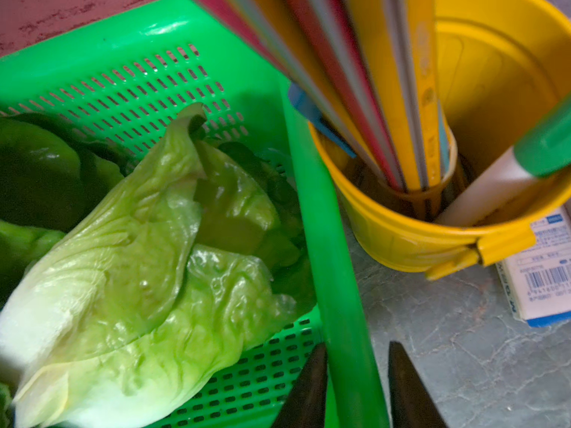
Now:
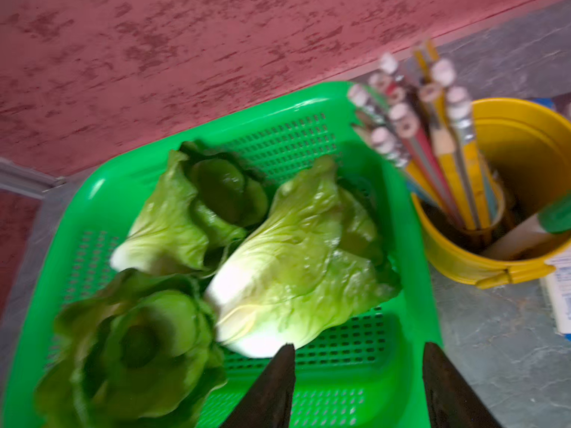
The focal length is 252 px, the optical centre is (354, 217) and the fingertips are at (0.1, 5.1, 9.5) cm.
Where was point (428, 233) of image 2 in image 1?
[353, 202]
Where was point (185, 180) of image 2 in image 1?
out of view
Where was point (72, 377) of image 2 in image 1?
out of view
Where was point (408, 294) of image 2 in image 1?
[323, 304]
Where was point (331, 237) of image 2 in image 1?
[180, 225]
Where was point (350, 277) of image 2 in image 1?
[230, 290]
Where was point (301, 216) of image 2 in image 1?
[138, 198]
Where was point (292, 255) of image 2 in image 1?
[123, 265]
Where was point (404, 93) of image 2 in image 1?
out of view
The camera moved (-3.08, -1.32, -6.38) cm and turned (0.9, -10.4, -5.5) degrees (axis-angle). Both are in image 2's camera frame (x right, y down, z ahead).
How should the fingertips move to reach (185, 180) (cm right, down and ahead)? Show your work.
In image 1: out of view, so can't triangulate
Estimated depth ≈ 20.7 cm
Right of the camera ≈ -13.9 cm
Down from the camera ≈ -2.8 cm
Offset = (right, down, depth) - fingertips = (-13.9, -2.8, 20.7) - (0.1, 5.1, 9.5) = (-14.0, -7.9, 11.2) cm
Would closing now pinch that exact spot? no
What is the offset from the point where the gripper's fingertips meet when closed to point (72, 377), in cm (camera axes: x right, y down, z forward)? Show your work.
In image 1: out of view, so can't triangulate
Estimated depth ≈ 14.8 cm
Right of the camera ≈ -16.6 cm
Down from the camera ≈ 8.8 cm
Offset = (right, down, depth) - fingertips = (-16.6, 8.8, 14.8) - (0.1, 5.1, 9.5) = (-16.7, 3.7, 5.3) cm
Would closing now pinch that exact spot? no
